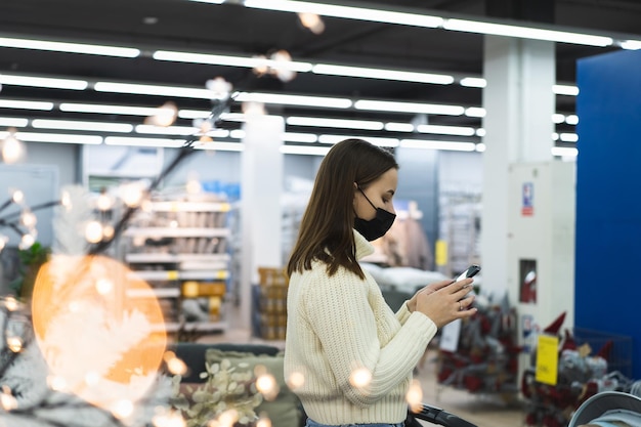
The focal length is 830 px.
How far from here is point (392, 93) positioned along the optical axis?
12.4 metres

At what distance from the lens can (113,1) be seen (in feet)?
26.6

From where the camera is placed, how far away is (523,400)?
18.2 ft

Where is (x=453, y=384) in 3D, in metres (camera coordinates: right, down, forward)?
(1.00, 1.29, 6.22)

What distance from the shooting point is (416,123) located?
41.0ft

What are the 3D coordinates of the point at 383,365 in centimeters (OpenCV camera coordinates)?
(11, 28, 150)

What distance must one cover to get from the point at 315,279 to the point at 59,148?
45.8ft

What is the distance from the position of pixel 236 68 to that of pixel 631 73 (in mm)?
5737

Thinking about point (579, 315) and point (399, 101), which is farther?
point (399, 101)

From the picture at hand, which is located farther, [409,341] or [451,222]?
[451,222]

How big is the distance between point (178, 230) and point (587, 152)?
6590 mm

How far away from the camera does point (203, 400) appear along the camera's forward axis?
237cm

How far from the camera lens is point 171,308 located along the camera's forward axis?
10.3 meters

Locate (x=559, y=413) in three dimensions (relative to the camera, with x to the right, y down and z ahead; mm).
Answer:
(1369, 1144, 4730)

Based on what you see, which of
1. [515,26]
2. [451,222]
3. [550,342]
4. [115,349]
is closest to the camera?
[115,349]

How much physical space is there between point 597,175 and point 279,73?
5.84 m

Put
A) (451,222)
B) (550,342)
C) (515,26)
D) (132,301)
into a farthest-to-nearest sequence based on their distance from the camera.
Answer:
(451,222)
(515,26)
(550,342)
(132,301)

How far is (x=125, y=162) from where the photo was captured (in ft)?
25.6

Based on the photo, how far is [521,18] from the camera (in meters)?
6.07

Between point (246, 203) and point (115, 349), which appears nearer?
point (115, 349)

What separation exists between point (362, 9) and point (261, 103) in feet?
18.9

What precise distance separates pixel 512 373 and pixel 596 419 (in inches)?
160

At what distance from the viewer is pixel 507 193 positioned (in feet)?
21.5
